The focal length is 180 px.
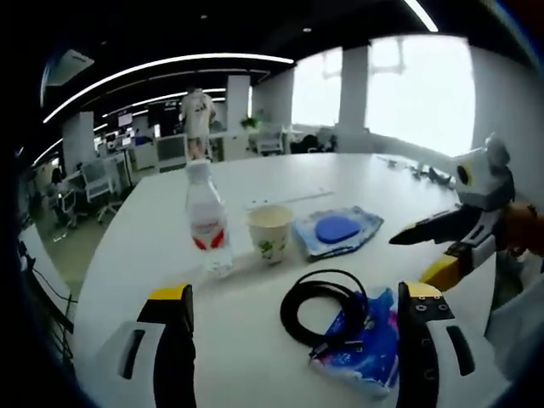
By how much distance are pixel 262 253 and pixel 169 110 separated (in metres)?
3.249

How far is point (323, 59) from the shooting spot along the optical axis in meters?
2.719

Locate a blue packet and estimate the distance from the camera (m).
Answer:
(366,344), 0.151 m

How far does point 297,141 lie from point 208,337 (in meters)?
2.859

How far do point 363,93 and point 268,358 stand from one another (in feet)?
10.515

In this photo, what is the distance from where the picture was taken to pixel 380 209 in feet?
1.613

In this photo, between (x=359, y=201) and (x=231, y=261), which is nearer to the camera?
(x=231, y=261)

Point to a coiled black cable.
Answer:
[323,308]

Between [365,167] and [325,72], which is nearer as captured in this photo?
[365,167]

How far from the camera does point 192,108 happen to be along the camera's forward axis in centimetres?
187.7

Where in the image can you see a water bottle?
(207, 223)

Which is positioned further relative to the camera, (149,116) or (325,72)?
(325,72)

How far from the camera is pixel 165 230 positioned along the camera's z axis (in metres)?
0.351

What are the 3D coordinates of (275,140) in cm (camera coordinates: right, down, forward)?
(-26.6, -127.6, 316.6)

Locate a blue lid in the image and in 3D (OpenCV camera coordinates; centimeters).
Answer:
(336, 229), at (9.7, 4.3, 36.9)

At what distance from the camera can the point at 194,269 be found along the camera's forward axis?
26.4 centimetres

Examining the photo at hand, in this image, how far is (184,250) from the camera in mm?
304

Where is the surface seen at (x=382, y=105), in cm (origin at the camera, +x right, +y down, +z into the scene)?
(137.8, -155.6, 212.2)

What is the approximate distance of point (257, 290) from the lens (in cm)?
24.3

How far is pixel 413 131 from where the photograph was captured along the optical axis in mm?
1843

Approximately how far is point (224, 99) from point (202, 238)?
602.3 centimetres
